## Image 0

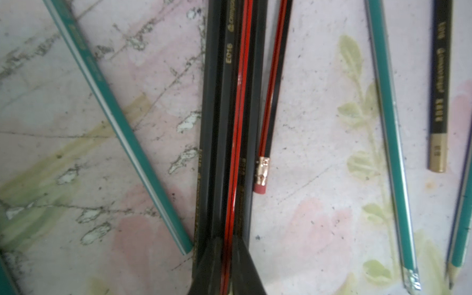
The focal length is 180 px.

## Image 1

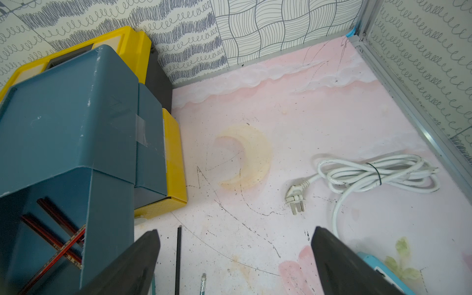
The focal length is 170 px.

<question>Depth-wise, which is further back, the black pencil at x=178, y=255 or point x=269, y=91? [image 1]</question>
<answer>Point x=269, y=91.</answer>
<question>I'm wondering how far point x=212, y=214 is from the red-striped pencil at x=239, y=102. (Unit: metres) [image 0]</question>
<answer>Roughly 0.058 m.</answer>
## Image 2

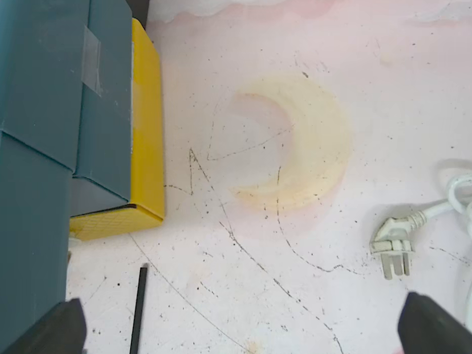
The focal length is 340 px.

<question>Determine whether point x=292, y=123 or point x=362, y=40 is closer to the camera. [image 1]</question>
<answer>Point x=292, y=123.</answer>
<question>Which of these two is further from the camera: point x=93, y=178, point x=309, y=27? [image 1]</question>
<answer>Point x=309, y=27.</answer>
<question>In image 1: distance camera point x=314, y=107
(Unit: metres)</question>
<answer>Roughly 0.387 m.</answer>
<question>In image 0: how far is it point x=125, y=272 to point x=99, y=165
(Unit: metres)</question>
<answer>Roughly 0.055 m.</answer>
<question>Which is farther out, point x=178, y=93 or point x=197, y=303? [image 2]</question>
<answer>Point x=178, y=93.</answer>
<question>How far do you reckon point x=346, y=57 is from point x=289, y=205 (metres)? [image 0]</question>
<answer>Roughly 0.092 m.</answer>
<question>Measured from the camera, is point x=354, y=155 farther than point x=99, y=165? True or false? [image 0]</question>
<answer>True.</answer>
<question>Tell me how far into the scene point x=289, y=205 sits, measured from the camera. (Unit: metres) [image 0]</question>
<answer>Roughly 0.111 m.</answer>
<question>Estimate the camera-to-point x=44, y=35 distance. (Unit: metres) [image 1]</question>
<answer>Roughly 0.399 m.</answer>
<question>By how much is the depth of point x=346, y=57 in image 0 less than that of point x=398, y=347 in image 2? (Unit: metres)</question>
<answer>0.185 m.</answer>
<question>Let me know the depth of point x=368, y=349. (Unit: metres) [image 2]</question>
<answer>Roughly 0.302 m.</answer>
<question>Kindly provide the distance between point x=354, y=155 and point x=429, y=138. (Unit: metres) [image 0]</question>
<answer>Roughly 0.060 m.</answer>
